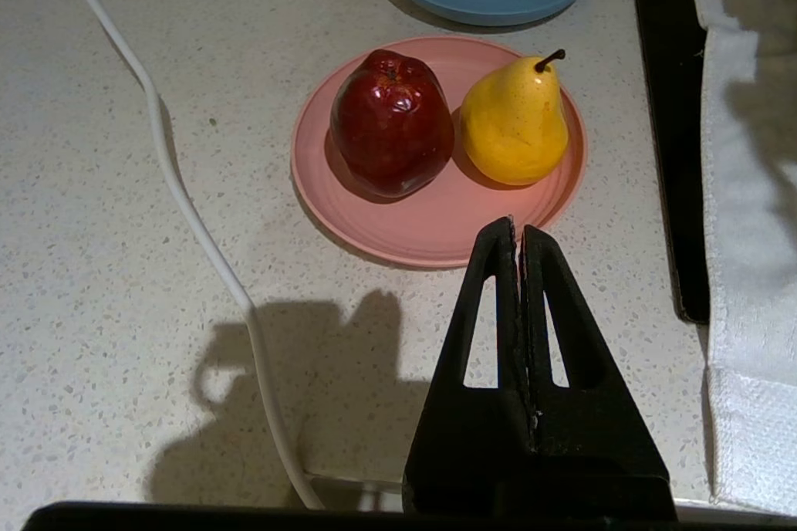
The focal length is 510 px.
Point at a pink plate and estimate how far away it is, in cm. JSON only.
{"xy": [415, 231], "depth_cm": 32.5}
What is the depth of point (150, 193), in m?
0.33
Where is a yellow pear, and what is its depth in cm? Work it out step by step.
Location: (514, 126)
Edge pixels: (511, 63), (516, 184)
Span in the image = sqrt((516 - 511)^2 + (184 - 63)^2) = 121 px
Physical span ≈ 7.5 cm
Distance = focal length * physical span / span in the image = 510 * 7.5 / 121 = 31.6 cm
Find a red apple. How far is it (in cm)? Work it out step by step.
Location: (390, 116)
Edge pixels: (360, 64), (425, 184)
Span in the image = sqrt((425 - 360)^2 + (184 - 64)^2) = 136 px
Physical span ≈ 7.7 cm
Distance = focal length * physical span / span in the image = 510 * 7.7 / 136 = 28.9 cm
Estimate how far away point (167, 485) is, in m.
0.25
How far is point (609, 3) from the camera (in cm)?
45.6
